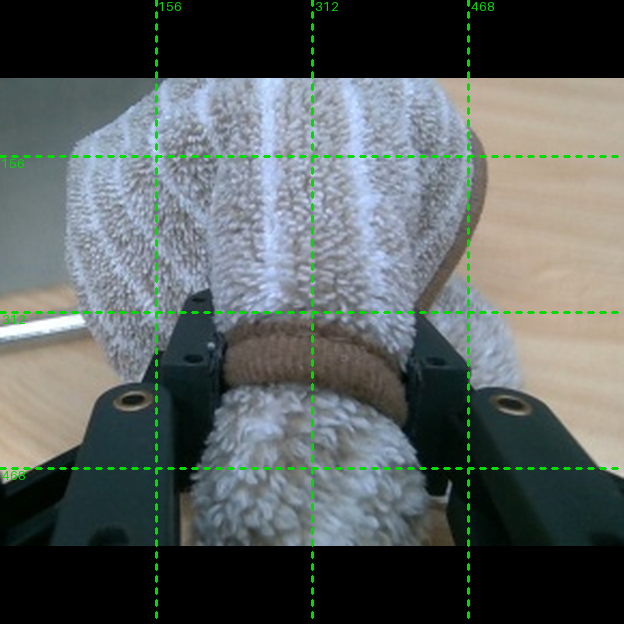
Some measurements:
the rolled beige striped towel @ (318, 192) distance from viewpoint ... 4in.
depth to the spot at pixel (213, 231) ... 4in.
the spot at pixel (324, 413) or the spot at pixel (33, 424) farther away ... The spot at pixel (33, 424).
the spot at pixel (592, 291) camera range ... 8in.
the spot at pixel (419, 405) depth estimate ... 3in.
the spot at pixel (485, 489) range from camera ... 3in.
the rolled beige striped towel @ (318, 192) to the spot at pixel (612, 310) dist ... 6in.
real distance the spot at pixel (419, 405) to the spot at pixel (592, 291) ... 6in.
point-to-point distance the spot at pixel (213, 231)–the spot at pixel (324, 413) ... 2in.
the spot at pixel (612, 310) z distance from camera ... 7in.
